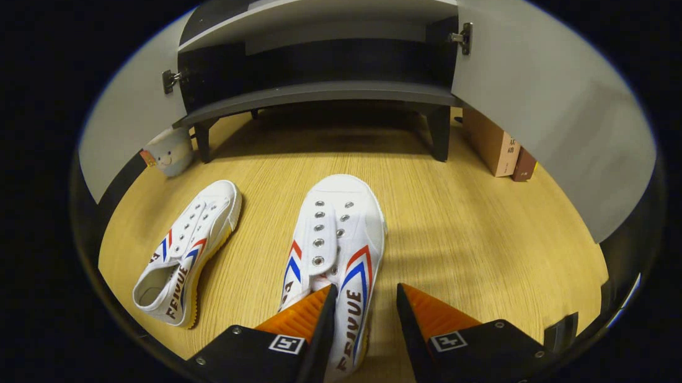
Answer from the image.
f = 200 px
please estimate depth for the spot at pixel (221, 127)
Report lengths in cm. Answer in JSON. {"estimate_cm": 54.0}
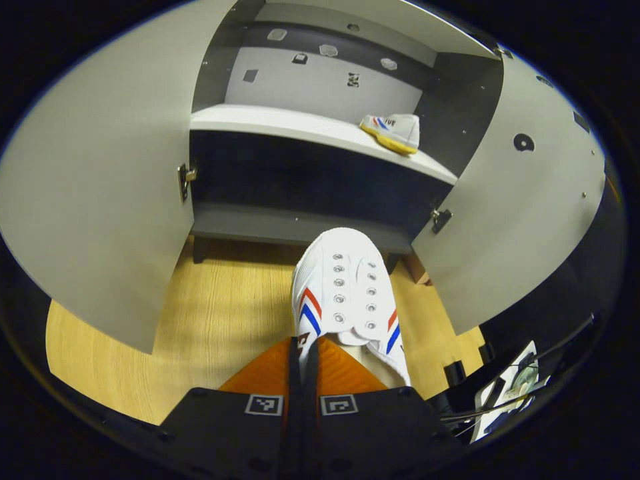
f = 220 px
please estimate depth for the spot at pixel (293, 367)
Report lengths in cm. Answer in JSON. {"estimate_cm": 9.1}
